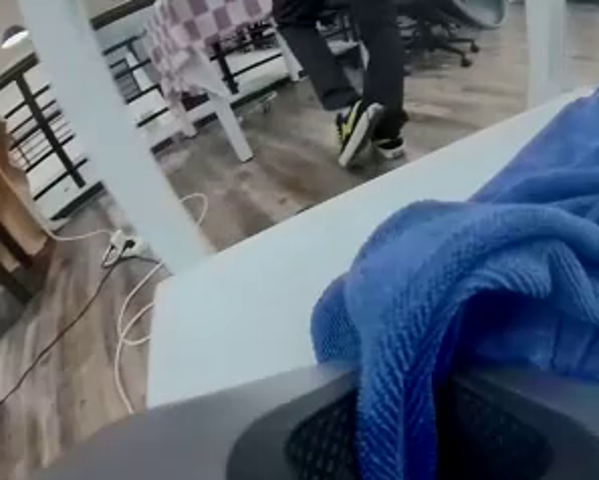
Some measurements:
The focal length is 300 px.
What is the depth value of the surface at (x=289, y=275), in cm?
18.0
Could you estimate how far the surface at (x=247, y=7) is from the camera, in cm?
109.1
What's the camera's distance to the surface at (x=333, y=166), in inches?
43.7
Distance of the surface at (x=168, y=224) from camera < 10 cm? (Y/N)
N
